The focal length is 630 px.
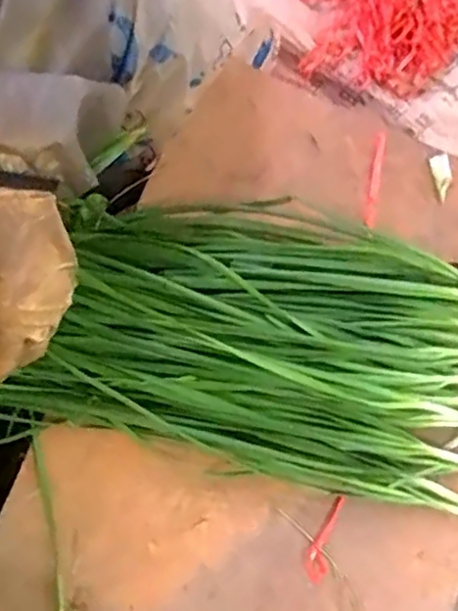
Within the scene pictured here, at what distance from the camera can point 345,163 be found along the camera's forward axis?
58.8 cm

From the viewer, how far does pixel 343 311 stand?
0.498m

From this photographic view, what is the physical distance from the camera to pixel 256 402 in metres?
0.488

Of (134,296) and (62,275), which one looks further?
(134,296)

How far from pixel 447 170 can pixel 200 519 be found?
374 millimetres

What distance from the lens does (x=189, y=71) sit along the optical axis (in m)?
0.457

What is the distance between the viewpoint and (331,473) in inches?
19.47

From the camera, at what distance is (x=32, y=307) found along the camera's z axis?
0.380 metres

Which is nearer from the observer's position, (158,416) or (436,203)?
(158,416)

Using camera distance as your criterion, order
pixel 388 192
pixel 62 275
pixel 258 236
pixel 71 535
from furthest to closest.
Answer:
1. pixel 388 192
2. pixel 258 236
3. pixel 71 535
4. pixel 62 275

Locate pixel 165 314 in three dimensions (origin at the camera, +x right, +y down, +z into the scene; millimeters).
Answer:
(-50, 9, 490)

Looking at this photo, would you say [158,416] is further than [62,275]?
Yes

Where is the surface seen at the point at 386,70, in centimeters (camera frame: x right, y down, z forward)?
(17.0, -25.2, 73.2)

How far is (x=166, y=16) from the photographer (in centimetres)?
43.1

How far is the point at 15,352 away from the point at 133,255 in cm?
14.9

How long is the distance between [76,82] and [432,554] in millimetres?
436

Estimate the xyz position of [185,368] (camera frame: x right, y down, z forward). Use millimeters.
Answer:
(-34, 50, 481)

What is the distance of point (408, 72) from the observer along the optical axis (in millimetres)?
735

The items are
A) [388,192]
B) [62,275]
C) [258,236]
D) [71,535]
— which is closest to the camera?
[62,275]

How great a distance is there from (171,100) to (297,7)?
1.221 feet

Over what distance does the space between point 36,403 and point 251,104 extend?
32.4 centimetres

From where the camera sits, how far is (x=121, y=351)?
0.479 m

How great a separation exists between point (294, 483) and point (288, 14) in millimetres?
532
